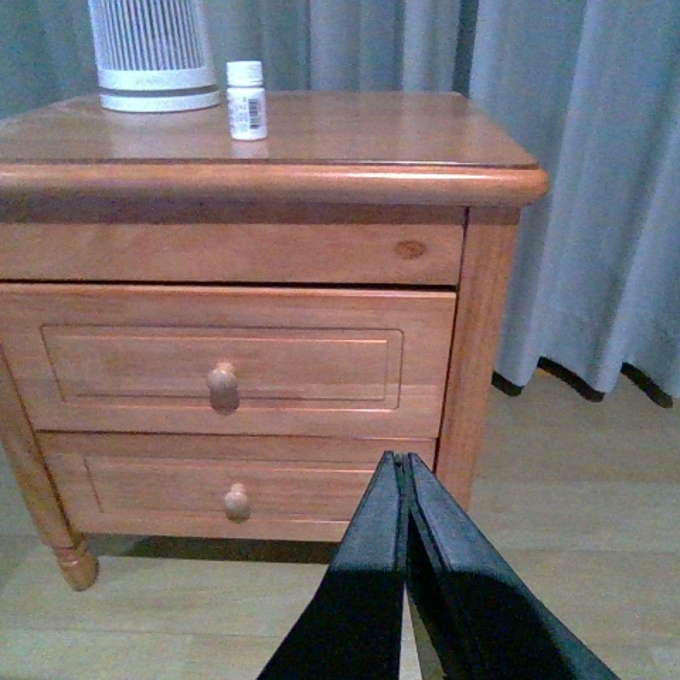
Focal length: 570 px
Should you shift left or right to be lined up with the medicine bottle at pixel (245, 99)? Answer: Left
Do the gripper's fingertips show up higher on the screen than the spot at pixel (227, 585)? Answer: Yes
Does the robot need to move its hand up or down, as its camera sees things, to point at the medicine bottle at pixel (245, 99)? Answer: Up
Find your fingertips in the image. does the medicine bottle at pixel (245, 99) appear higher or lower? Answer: Higher
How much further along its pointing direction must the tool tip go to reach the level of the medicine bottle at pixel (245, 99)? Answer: 0.401 metres
